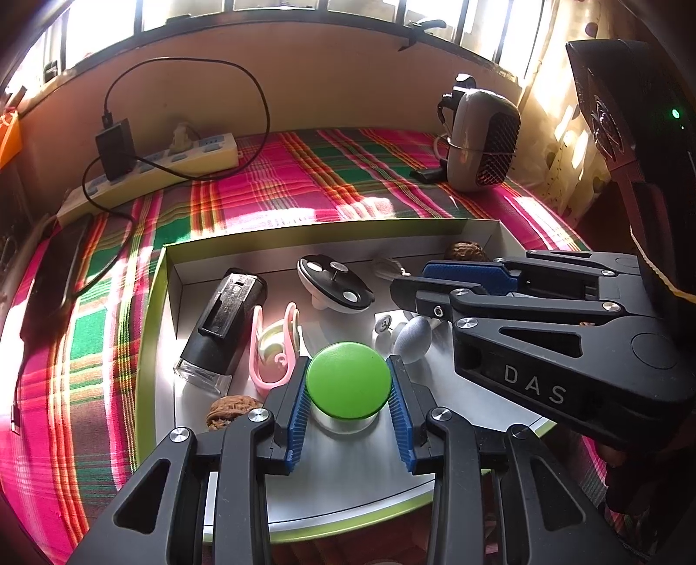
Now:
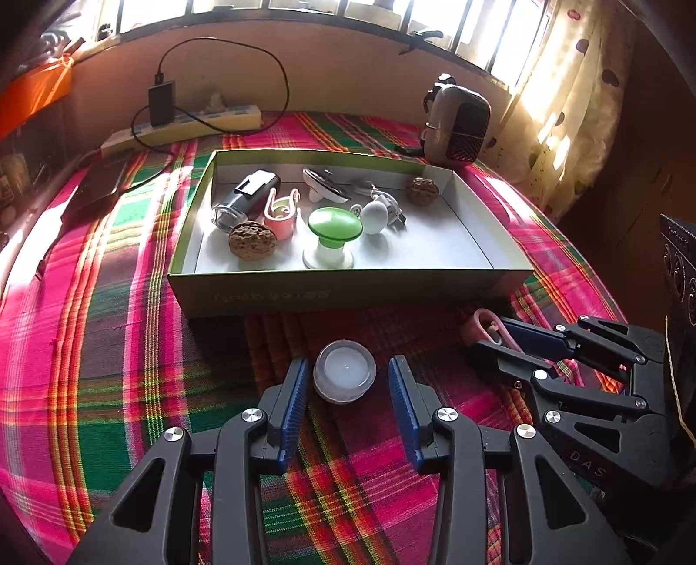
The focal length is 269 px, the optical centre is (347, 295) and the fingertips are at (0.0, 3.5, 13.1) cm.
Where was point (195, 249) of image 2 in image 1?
[166, 422]
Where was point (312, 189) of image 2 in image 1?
[315, 298]
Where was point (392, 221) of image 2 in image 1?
[435, 326]
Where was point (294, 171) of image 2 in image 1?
[286, 257]
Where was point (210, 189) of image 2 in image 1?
[169, 308]
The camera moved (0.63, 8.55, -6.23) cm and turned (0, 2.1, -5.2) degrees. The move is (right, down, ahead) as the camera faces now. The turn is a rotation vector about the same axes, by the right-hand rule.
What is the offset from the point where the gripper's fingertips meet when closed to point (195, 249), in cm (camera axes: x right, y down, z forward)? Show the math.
Same point in image 1: (166, 422)
Lens distortion: too large to triangulate
Depth ≈ 14.9 cm
Right of the camera ≈ -9.7 cm
Down from the camera ≈ -2.9 cm
From the fingertips = (right, down, depth) − fingertips = (-9.7, -2.9, 14.9) − (0.0, 3.5, 13.1) = (-9.7, -6.4, 1.8) cm
If I closed now, would that point be between the fingertips? no
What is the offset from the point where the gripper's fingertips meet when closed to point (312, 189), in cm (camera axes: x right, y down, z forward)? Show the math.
Same point in image 1: (315, 298)
Lens distortion: small
Without the rotation = (315, 298) rotated by (0, -2.1, 5.2) degrees = (305, 295)
Parallax in y = 295 − 189 = 106 px
Pixels from centre = 295 − 295 = 0 px
Depth = (focal length × move down − pixels from centre × move ahead) ÷ parallax = (269 × 8.55 − 0 × (-6.23)) ÷ 106 = (2299.95 − 0) ÷ 106 = 2299.95 ÷ 106 = 21.7 cm
Right of the camera ≈ -3.0 cm
Down from the camera ≈ -9.1 cm
From the fingertips = (right, down, depth) − fingertips = (-3.0, -9.1, 21.7) − (0.0, 3.5, 13.1) = (-3.0, -12.6, 8.6) cm
If I closed now, would that point be between the fingertips? no
